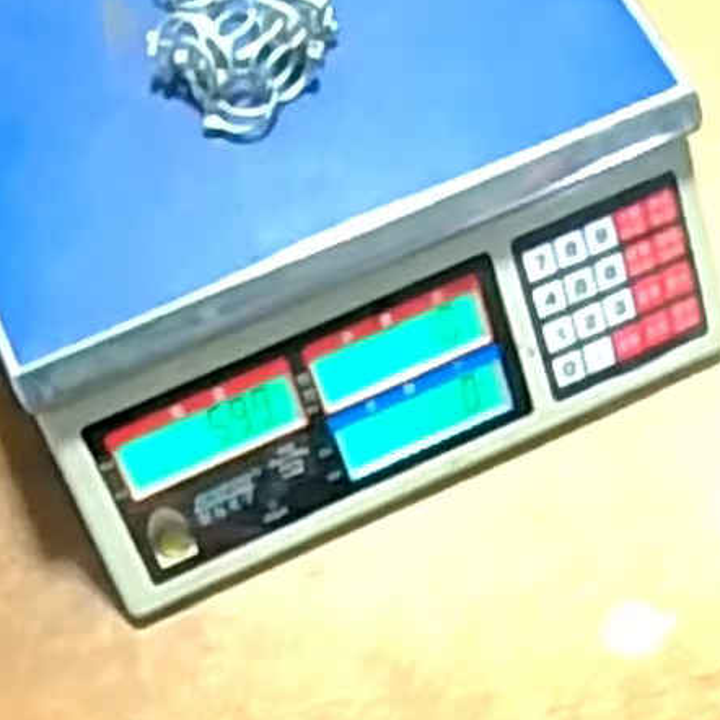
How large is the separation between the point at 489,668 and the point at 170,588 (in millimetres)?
132

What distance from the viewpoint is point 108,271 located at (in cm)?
47.3

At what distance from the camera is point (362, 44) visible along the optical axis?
519 millimetres

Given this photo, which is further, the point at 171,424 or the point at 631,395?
the point at 631,395

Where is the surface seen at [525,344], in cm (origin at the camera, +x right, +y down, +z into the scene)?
(6.7, -0.6, 52.8)

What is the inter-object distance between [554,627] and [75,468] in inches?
7.93

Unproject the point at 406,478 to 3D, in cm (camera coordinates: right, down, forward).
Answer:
(1.9, 4.9, 53.7)

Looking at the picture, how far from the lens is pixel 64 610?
0.523 metres

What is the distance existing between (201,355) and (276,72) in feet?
0.365

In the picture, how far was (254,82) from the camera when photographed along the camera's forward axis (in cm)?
49.3

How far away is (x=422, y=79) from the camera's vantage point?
515mm

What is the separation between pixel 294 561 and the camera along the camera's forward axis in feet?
1.741

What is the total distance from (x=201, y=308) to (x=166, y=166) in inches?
2.29

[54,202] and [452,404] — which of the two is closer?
[54,202]

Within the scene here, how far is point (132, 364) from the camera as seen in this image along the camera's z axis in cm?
47.4

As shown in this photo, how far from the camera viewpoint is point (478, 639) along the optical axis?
52.0 cm

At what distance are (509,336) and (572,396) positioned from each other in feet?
0.137

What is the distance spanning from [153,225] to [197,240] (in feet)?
0.056

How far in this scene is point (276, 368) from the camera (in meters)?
0.500

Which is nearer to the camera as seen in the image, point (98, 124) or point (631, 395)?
point (98, 124)

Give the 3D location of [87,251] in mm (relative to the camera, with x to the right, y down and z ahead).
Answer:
(-100, -39, 474)
